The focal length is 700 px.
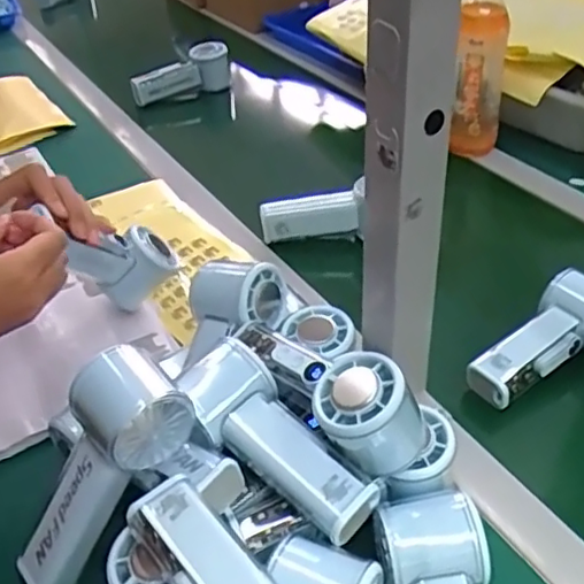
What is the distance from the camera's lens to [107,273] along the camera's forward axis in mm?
609

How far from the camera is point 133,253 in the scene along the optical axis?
1.999ft

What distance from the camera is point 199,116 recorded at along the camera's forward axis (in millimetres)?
1124

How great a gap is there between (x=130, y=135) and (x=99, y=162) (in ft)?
0.230

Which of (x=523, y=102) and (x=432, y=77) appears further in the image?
(x=523, y=102)

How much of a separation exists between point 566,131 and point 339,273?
36.1 centimetres

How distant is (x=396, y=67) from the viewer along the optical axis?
0.383 metres

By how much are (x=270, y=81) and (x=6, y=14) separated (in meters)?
0.625

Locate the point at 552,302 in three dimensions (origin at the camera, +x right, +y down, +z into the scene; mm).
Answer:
(225, 9, 599)

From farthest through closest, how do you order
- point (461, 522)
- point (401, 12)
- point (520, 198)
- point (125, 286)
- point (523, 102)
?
point (520, 198) → point (523, 102) → point (125, 286) → point (461, 522) → point (401, 12)

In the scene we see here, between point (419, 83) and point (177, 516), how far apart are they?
0.271 m

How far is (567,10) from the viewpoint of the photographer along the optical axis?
99.5cm

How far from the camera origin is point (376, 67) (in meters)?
0.397

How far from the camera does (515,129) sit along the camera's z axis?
0.903 metres

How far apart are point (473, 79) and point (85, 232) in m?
0.504

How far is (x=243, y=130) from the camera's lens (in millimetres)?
1163

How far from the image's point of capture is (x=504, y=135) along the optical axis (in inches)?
35.74

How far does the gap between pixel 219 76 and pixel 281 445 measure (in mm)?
779

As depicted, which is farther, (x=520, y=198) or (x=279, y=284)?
(x=520, y=198)

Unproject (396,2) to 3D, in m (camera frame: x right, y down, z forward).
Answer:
(0.056, -0.155, 0.366)

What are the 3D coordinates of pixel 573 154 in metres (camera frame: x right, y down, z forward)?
(0.369, -0.180, 0.899)

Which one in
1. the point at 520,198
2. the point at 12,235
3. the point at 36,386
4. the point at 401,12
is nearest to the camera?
the point at 401,12
